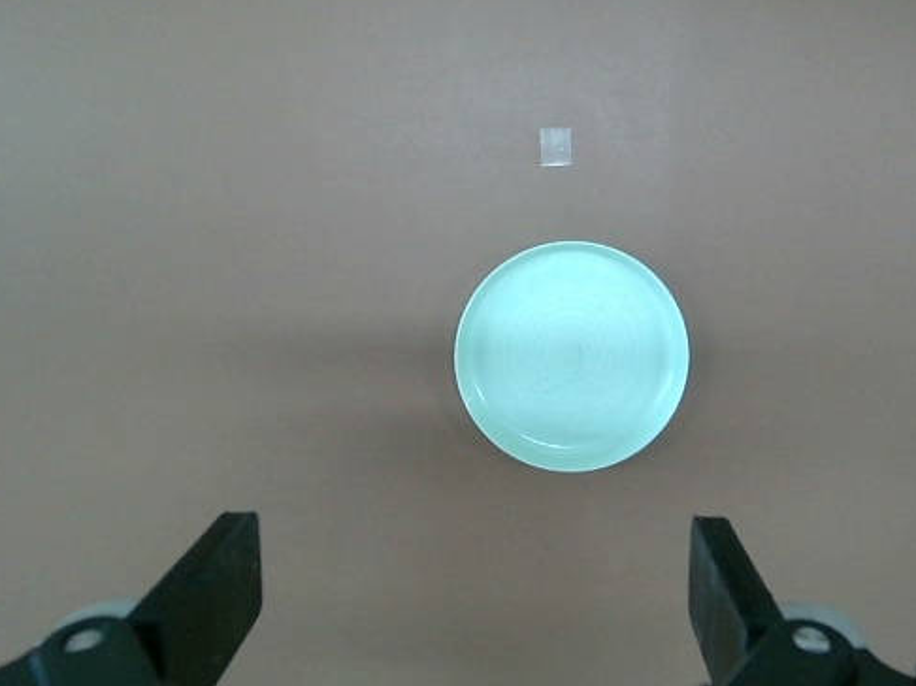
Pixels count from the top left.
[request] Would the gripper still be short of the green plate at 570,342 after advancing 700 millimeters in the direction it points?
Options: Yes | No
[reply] No
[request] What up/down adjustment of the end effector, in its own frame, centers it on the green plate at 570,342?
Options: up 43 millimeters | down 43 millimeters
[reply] down 43 millimeters
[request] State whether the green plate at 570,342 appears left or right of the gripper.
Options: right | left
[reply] right
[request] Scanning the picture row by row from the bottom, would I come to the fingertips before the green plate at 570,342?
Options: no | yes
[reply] yes
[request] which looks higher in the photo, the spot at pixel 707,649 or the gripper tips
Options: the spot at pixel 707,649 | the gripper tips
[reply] the gripper tips
